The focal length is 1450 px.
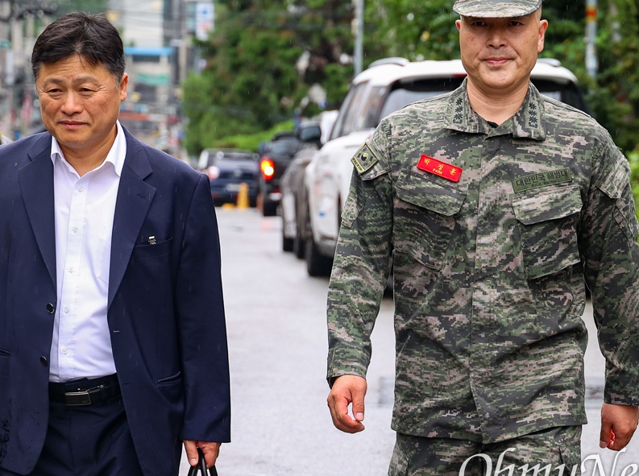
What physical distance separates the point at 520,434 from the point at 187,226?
101 centimetres

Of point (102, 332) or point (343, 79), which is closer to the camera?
point (102, 332)

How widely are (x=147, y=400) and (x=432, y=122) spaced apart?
3.41ft

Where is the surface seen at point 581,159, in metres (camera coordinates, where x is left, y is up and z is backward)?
(-0.68, 0.20, -3.79)

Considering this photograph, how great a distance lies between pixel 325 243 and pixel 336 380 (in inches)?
389

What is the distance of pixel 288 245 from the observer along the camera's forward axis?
18296mm

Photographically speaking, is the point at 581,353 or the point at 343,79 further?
the point at 343,79

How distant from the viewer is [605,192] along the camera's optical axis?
12.4ft

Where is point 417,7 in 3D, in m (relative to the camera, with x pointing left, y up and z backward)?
(-1.53, 3.62, -22.74)

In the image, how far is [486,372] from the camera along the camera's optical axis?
3679 mm

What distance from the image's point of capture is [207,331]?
380 cm

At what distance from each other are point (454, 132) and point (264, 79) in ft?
173

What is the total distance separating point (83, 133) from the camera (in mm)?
3706

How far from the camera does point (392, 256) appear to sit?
3883 mm

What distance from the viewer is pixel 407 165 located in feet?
12.5

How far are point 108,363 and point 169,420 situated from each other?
225 millimetres

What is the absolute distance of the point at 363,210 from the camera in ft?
12.6

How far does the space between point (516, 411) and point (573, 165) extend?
660mm

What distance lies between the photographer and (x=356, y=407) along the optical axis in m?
3.63

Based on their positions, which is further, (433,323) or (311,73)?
(311,73)

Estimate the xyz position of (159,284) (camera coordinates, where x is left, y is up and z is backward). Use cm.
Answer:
(41, -12, -373)
